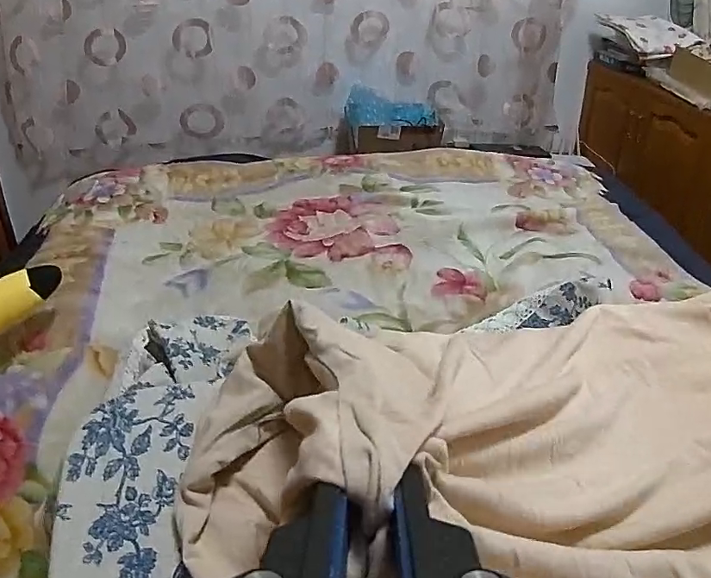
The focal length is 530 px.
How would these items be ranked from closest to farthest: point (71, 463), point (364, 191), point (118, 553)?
point (118, 553), point (71, 463), point (364, 191)

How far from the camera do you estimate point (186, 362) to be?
0.62 meters

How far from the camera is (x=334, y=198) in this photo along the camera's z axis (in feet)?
3.82

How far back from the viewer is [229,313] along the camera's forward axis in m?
0.80

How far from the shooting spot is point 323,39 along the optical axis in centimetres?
179.2

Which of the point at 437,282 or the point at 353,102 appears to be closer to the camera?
the point at 437,282

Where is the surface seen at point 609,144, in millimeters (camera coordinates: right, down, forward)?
(1058, -631, 1995)

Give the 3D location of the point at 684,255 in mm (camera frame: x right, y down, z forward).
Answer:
(757, -94, 1054)

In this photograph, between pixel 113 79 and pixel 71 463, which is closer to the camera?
pixel 71 463

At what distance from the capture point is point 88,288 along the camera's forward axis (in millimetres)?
768

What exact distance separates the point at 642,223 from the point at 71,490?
4.244ft

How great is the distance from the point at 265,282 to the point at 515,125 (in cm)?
158.3

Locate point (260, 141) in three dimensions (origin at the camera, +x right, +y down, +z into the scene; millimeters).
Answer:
(-361, -565, 1951)

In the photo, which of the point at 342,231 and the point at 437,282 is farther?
the point at 342,231

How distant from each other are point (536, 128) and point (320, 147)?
90.6 centimetres

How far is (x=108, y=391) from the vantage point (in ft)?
1.91

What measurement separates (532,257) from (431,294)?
253mm

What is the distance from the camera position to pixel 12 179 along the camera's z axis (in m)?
1.76

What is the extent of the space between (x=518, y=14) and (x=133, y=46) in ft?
4.73

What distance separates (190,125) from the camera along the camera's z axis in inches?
72.94

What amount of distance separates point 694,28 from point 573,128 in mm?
743

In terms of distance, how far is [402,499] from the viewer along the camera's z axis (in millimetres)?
102

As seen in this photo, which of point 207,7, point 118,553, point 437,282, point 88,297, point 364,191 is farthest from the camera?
point 207,7
